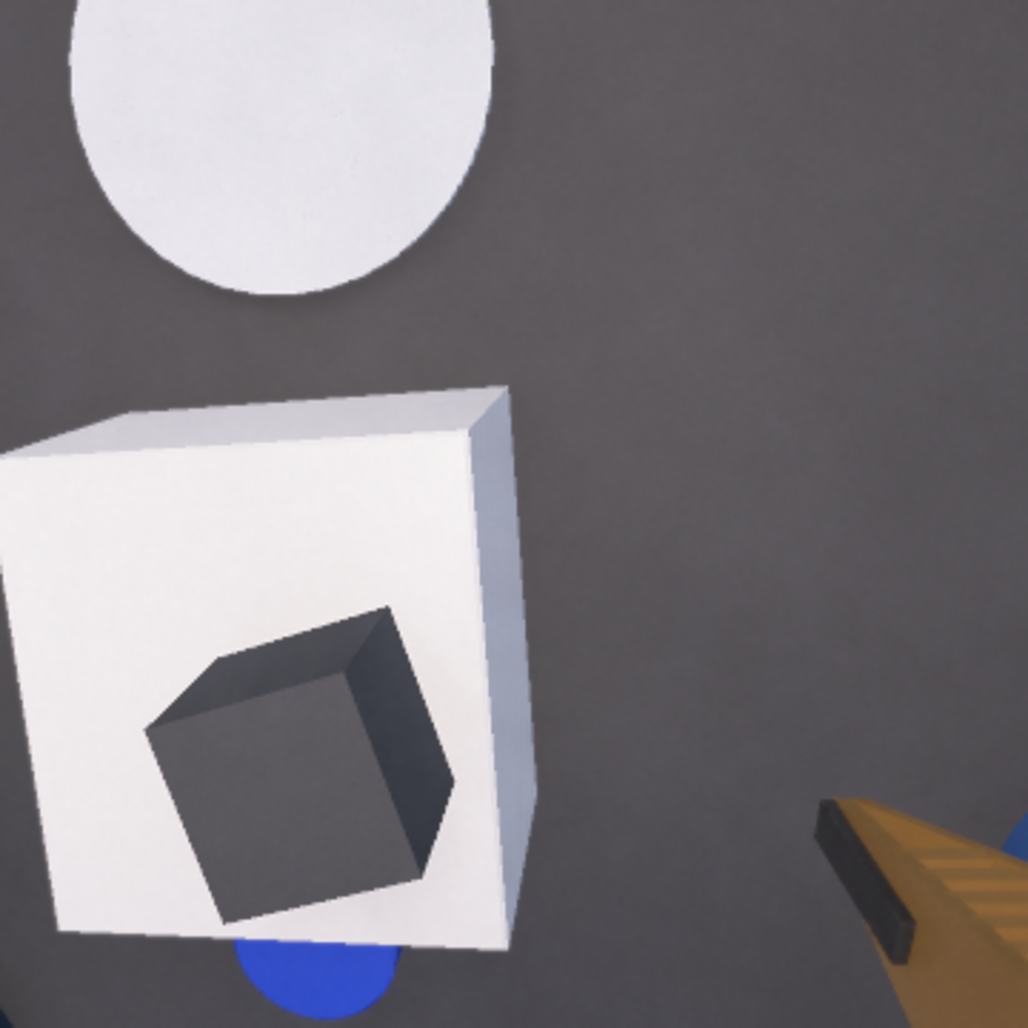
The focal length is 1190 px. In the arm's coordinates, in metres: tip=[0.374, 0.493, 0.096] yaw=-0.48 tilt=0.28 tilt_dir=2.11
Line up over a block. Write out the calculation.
Block: at (306, 769)
Going straight down, the gripper lands at: (448, 603)
Error right in the image ≈ -0.015 m
Error up in the image ≈ -0.016 m
Image right, in the arm's axes = (cos(yaw), sin(yaw)) = (cos(-0.48), sin(-0.48)) = (0.887, -0.462)
Image up, in the arm's axes = (-sin(yaw), cos(yaw)) = (0.462, 0.887)
Move = error right × image right + error up × image up = -0.015 × (0.887, -0.462) + (-0.016) × (0.462, 0.887) = (-0.021, -0.007) m
New position = tip + move = (0.374, 0.493) + (-0.021, -0.007) = (0.353, 0.486) m
Length of the move = √((-0.021)² + (-0.007)²) = 0.022 m
Lined up to begin with (within 0.02 m)? 0.022 ≥ 0.02, so no
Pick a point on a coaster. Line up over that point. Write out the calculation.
Coaster: at (281, 127)
Going straight down, the gripper lands at: (448, 603)
Error right in the image ≈ -0.046 m
Error up in the image ≈ 0.081 m
Image right, in the arm's axes = (cos(yaw), sin(yaw)) = (cos(-0.48), sin(-0.48)) = (0.887, -0.462)
Image up, in the arm's axes = (-sin(yaw), cos(yaw)) = (0.462, 0.887)
Move = error right × image right + error up × image up = -0.046 × (0.887, -0.462) + 0.081 × (0.462, 0.887) = (-0.003, 0.093) m
New position = tip + move = (0.374, 0.493) + (-0.003, 0.093) = (0.371, 0.586) m
Length of the move = √((-0.003)² + 0.093²) = 0.093 m
Lined up to begin with (within 0.02 m)? 0.093 ≥ 0.02, so no
